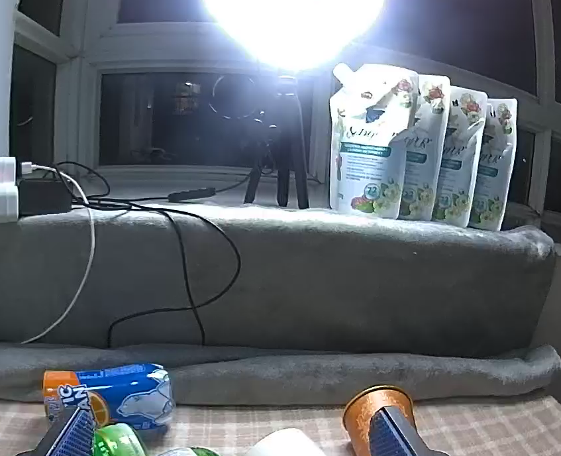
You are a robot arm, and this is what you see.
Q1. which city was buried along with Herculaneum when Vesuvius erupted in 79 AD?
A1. Pompeii

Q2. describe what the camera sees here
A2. A bright lamp, a small black tripod and four white floral pouches sit on a grey fabric-covered ledge by dark windows, with cables hanging down and cans and other items on a checked cloth below.

Q3. Tell me how far it is between the blue-orange can near column 108, row 398 and the spot at pixel column 3, row 405. Give it in cm. Tell me briefly.
A3. Around 15.3 cm, point to point.

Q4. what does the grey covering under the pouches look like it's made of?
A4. soft plush fabric

Q5. The blue-orange can near column 108, row 398 or the spot at pixel column 498, row 54: which one is farther away from the camera? Tell me briefly.
A5. It would be the spot at pixel column 498, row 54.

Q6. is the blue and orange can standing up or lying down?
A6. lying on its side

